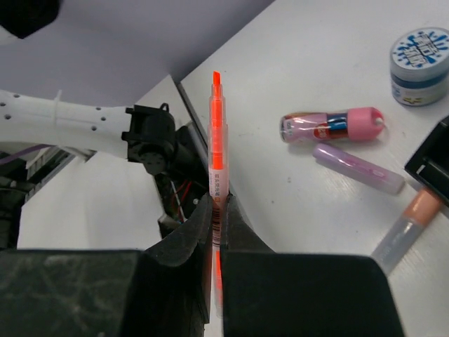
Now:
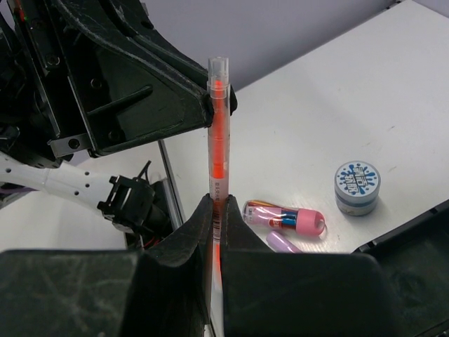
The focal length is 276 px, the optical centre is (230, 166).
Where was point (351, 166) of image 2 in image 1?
[410, 37]
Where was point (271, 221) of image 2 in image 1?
[315, 130]
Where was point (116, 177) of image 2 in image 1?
[132, 108]
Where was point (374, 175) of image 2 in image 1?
[446, 37]
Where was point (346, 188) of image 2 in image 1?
[408, 63]
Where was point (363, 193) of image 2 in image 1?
[433, 62]
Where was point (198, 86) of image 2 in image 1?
moved
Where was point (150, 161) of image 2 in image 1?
[171, 110]
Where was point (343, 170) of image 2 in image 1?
[400, 45]
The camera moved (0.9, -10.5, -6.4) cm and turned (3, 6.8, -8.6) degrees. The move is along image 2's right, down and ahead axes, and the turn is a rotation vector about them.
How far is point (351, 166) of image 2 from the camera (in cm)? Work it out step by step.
Same point in image 1: (410, 37)
Lens distortion: small
With the camera's turn undone = (410, 37) rotated by (-3, -6.8, 8.6) degrees = (378, 86)
Disparity in y = 86 - 166 = -80 px
Pixels from centre = 86 - 166 = -80 px
Depth = (focal length * move down - pixels from centre * move ahead) / disparity = (276 * (-10.5) - (-80) * (-6.4)) / (-80) = (-2898 - 512) / (-80) = -3410 / (-80) = 42.6 cm
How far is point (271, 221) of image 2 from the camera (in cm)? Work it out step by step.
Same point in image 1: (315, 130)
Lens distortion: small
With the camera's turn undone = (315, 130) rotated by (-3, -6.8, 8.6) degrees = (283, 156)
Disparity in y = 156 - 221 = -65 px
Pixels from centre = 156 - 166 = -10 px
Depth = (focal length * move down - pixels from centre * move ahead) / disparity = (276 * (-10.5) - (-10) * (-6.4)) / (-65) = (-2898 - 64) / (-65) = -2962 / (-65) = 45.6 cm
